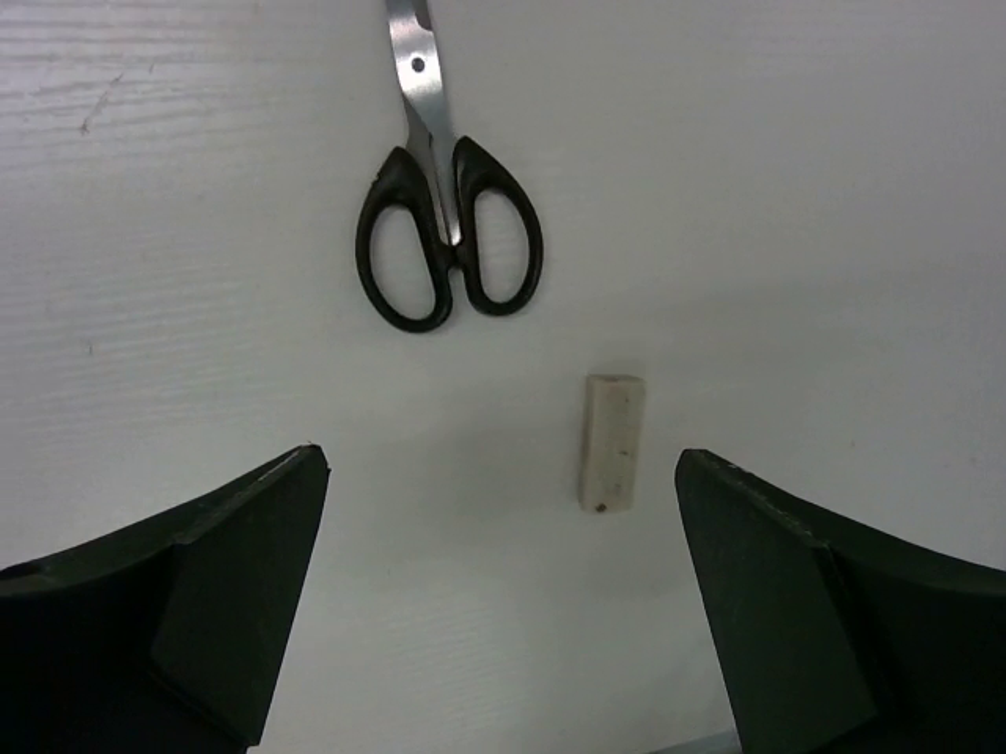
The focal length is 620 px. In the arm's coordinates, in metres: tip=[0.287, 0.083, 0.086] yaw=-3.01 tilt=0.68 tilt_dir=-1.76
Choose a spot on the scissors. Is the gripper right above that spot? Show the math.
Scissors: at (434, 176)
Spot straight below the gripper: (447, 385)
Offset right in the picture ≈ -0.002 m
Offset up in the picture ≈ 0.073 m
Picture right, in the arm's axes = (cos(yaw), sin(yaw)) = (cos(-3.01), sin(-3.01)) = (-0.991, -0.131)
Picture up, in the arm's axes = (-sin(yaw), cos(yaw)) = (0.131, -0.991)
Move = offset right × picture right + offset up × picture up = -0.002 × (-0.991, -0.131) + 0.073 × (0.131, -0.991) = (0.012, -0.072) m
Goal = tip + move = (0.287, 0.083) + (0.012, -0.072) = (0.299, 0.011) m
Distance to move = √(0.012² + (-0.072)²) = 0.073 m
Lined up (within 0.02 m)? 0.073 ≥ 0.02, so no
